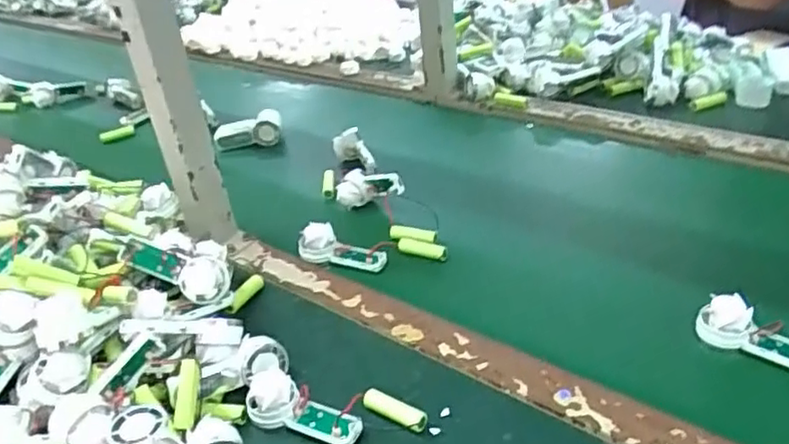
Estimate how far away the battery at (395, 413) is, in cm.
49.9
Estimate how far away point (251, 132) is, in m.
0.950
